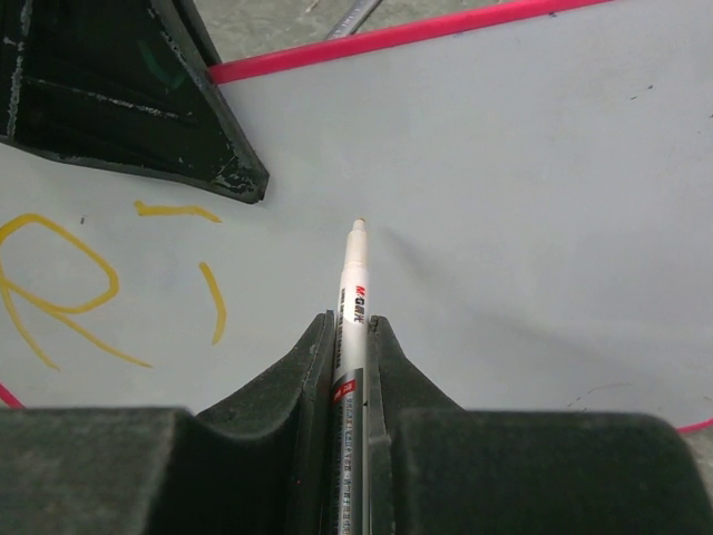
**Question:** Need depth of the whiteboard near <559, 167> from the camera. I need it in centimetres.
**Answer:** 19.9

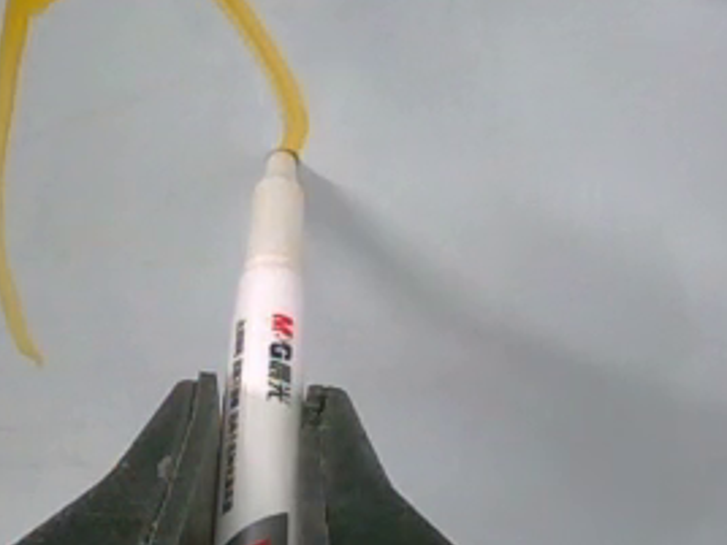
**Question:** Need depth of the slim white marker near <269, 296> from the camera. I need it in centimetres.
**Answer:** 14.7

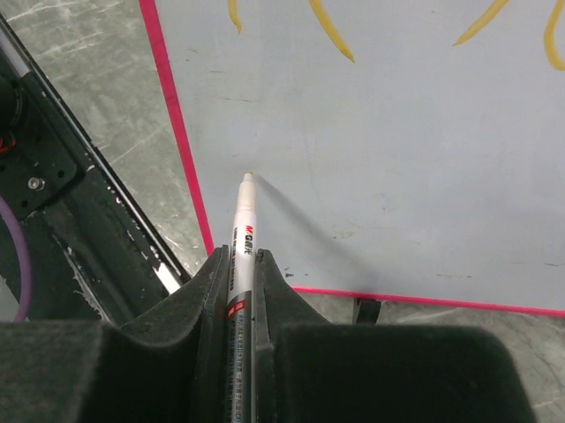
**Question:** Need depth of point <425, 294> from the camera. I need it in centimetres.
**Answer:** 26.0

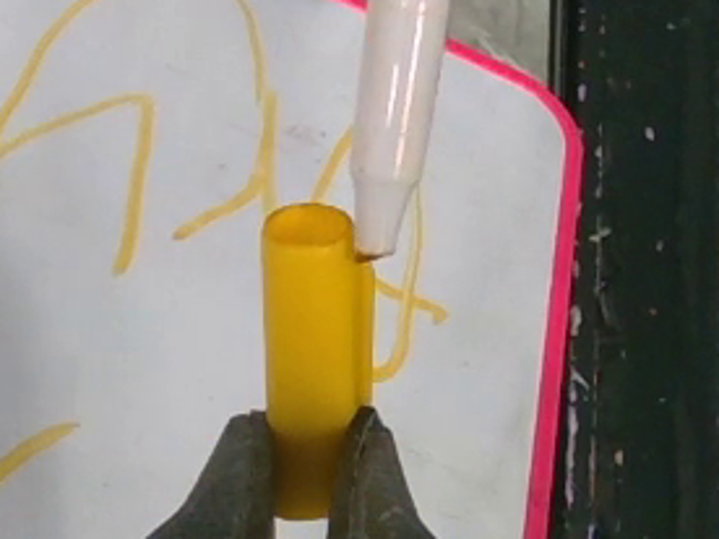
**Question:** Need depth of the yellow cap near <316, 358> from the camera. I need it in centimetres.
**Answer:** 13.2

